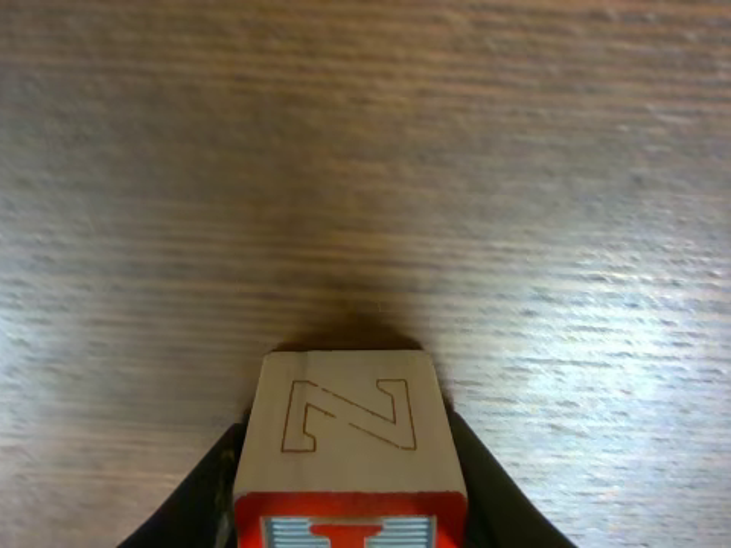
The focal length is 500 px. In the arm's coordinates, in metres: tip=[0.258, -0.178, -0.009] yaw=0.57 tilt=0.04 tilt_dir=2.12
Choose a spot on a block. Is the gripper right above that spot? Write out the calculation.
Block: pixel (351, 480)
Where the gripper would land: (328, 439)
Error right in the picture: about 0.002 m
Error up in the picture: about 0.020 m (as if seen from straight overhead; perspective puts the point's pixel below the landing spot)
Picture right, in the arm's axes = (cos(yaw), sin(yaw)) = (cos(0.57), sin(0.57)) = (0.842, 0.540)
Picture up, in the arm's axes = (-sin(yaw), cos(yaw)) = (-0.540, 0.842)
Move = error right * picture right + error up * picture up = 0.002 * (0.842, 0.540) + 0.020 * (-0.540, 0.842) = (-0.009, 0.018) m
New position = tip + move = (0.258, -0.178) + (-0.009, 0.018) = (0.249, -0.160) m
Length of the move = sqrt((-0.009)^2 + 0.018^2) = 0.02012 m
Lined up (within 0.02 m)? 0.02012 >= 0.02, so no
